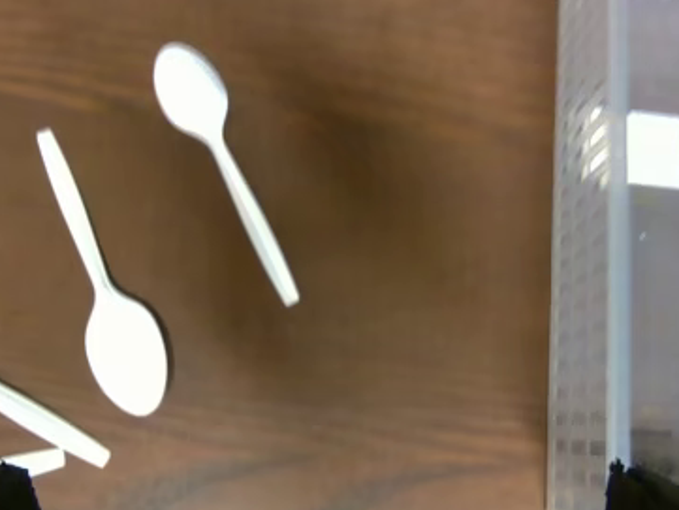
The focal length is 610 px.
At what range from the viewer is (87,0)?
36.2cm

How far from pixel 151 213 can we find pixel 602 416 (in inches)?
9.55

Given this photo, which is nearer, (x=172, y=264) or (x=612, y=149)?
(x=612, y=149)

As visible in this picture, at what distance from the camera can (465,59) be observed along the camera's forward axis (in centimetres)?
37.6

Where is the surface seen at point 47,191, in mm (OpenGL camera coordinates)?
(-160, 35, -329)

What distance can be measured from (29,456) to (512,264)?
273mm

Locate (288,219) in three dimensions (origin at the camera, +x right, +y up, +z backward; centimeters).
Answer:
(-2.9, 1.9, -33.9)

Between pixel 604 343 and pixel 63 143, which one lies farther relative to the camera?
pixel 63 143

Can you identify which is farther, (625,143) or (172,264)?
(172,264)

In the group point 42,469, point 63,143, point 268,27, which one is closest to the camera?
point 42,469

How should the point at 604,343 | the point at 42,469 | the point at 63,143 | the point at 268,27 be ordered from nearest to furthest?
the point at 604,343 < the point at 42,469 < the point at 63,143 < the point at 268,27

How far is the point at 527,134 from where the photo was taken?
36.6 centimetres

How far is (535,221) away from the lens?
35.3cm

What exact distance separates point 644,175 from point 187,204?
264 millimetres

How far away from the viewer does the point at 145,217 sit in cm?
33.1

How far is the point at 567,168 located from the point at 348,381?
163mm

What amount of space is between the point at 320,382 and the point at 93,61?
22.5 centimetres

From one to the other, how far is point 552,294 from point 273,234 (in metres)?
0.156

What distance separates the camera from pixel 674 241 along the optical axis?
1.165 feet

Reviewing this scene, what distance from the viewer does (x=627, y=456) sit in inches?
9.31

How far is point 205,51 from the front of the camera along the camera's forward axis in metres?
0.360

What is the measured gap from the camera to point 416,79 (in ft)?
1.210

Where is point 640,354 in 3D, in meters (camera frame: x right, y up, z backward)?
(0.163, -0.055, -0.335)
